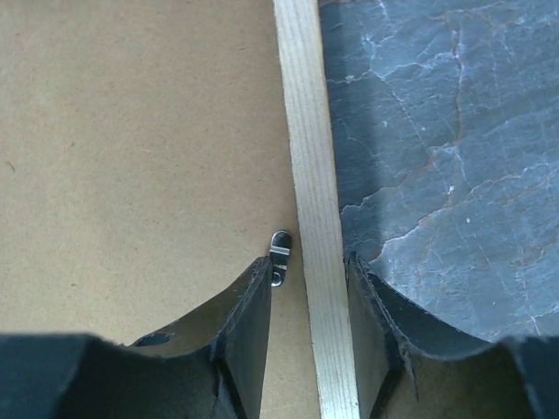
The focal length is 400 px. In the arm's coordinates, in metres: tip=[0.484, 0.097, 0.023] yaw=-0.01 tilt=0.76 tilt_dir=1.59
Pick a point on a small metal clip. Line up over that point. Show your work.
Small metal clip: at (282, 237)
Where the gripper would land: (309, 264)
Offset right in the picture ~ -0.011 m
Offset up in the picture ~ 0.009 m
Picture right, in the arm's axes = (cos(yaw), sin(yaw)) = (cos(-0.01), sin(-0.01)) = (1.000, -0.010)
Picture up, in the arm's axes = (-sin(yaw), cos(yaw)) = (0.010, 1.000)
Move = offset right * picture right + offset up * picture up = -0.011 * (1.000, -0.010) + 0.009 * (0.010, 1.000) = (-0.011, 0.009) m
Target = tip + move = (0.484, 0.097) + (-0.011, 0.009) = (0.473, 0.106) m
Distance to move = sqrt((-0.011)**2 + 0.009**2) = 0.014 m
Lined up to begin with (within 0.02 m)? 0.014 < 0.02, so yes
